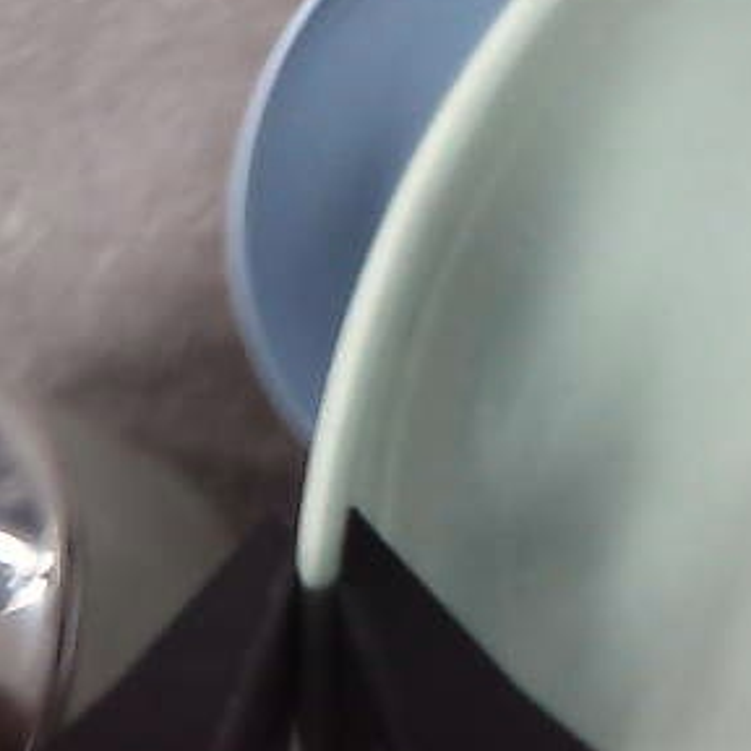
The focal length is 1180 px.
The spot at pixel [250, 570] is 30.9 cm above the table.
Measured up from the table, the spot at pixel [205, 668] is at 32.0 cm.
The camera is 39.0 cm above the table.
